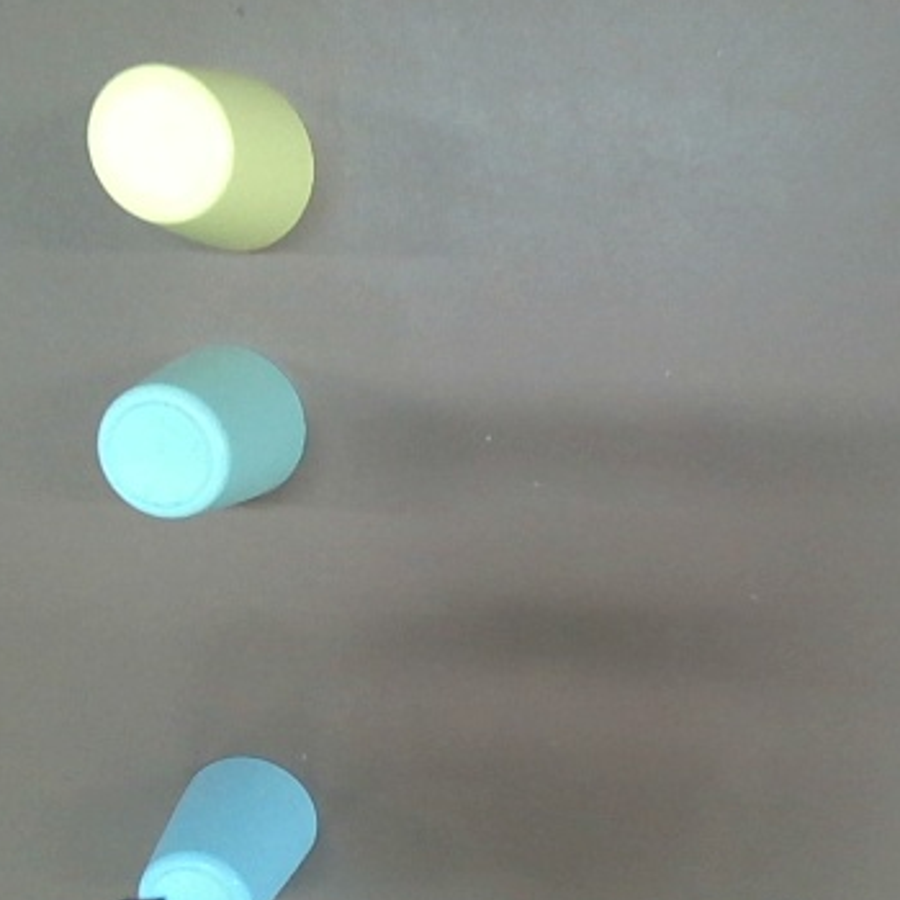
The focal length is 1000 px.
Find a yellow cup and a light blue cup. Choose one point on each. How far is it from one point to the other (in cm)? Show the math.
Yellow cup: at (201, 153), depth ≈ 37.4 cm
Light blue cup: at (207, 435), depth ≈ 40.4 cm
Difference across the image ≈ 10.3 cm
Depth difference = 40.4 − 37.4 = 3.0 cm
Distance = √(difference across the image² + depth difference²) = √(10.3² + 3.0²) = 10.7 cm
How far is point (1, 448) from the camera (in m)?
0.498
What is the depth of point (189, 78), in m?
0.368
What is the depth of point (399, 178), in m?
0.452
